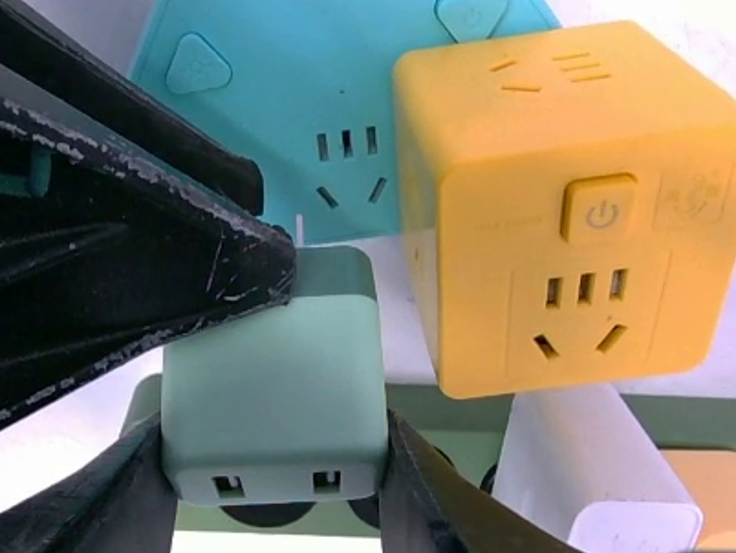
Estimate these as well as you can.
<question>If the photo were rotated 90 degrees clockwise, which would be further right: the yellow cube socket block near (579, 174) or the teal power strip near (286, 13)?</question>
<answer>the teal power strip</answer>
<question>After turning the printed photo 360 degrees, which side of the teal power strip is the yellow cube socket block near (579, 174) on, left or right?</question>
<answer>right</answer>
<question>Scanning the gripper left-to-right across the camera view, does it line up with the yellow cube socket block near (579, 174) after or before crossing where it is now?</question>
<answer>after</answer>
